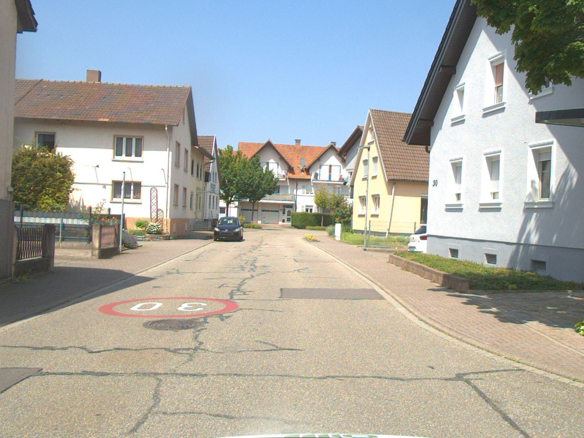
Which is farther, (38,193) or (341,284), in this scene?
(38,193)

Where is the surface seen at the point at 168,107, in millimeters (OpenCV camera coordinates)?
(-7382, -6327, 35211)

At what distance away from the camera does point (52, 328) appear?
8320 mm

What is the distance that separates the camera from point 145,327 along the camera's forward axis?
8263mm

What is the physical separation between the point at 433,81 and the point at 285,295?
11.1 meters

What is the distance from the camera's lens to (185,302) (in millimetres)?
10777

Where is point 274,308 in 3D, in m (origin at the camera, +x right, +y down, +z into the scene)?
(-0.30, 1.46, 10.09)

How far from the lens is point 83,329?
8191mm

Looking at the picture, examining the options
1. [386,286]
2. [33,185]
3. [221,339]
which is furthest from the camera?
[33,185]

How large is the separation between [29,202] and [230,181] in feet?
118

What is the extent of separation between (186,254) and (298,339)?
1653cm

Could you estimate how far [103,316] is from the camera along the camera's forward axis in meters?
9.24

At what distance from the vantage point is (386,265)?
19.0 m

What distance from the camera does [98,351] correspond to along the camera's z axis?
22.3ft

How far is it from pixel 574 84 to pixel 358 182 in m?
40.3

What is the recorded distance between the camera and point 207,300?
1098cm

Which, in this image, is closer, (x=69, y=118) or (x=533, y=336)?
(x=533, y=336)

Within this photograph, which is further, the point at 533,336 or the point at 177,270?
the point at 177,270

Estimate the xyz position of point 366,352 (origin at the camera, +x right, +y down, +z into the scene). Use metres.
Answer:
(0.88, 1.50, 6.94)

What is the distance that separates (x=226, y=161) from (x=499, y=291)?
5557 cm

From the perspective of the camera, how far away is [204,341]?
24.0ft

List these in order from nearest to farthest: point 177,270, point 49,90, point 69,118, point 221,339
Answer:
point 221,339 → point 177,270 → point 69,118 → point 49,90

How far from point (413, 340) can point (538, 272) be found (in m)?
8.70
